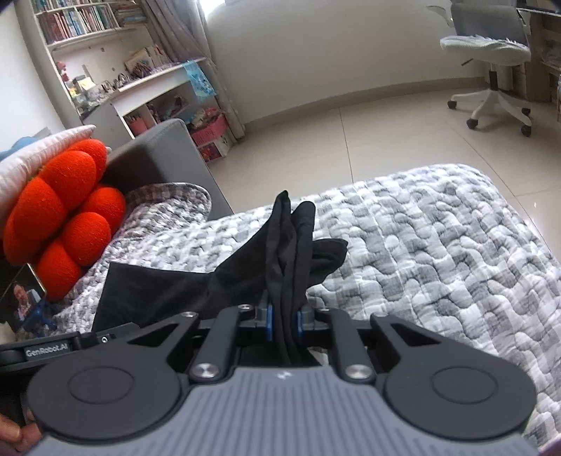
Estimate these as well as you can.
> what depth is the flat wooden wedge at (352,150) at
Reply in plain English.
I can't answer that: there isn't a flat wooden wedge in the photo.
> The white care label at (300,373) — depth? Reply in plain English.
I can't see the white care label here.
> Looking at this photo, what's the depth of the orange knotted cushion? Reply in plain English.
The orange knotted cushion has a depth from the camera of 431 millimeters.
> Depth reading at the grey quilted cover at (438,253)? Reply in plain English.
From the viewpoint of this photo, the grey quilted cover at (438,253) is 201 millimeters away.
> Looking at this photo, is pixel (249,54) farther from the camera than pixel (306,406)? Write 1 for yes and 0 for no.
1
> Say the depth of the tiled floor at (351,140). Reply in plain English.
From the viewpoint of this photo, the tiled floor at (351,140) is 1386 millimeters away.
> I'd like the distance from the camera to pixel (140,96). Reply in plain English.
The range from the camera to pixel (140,96) is 1068 millimeters.
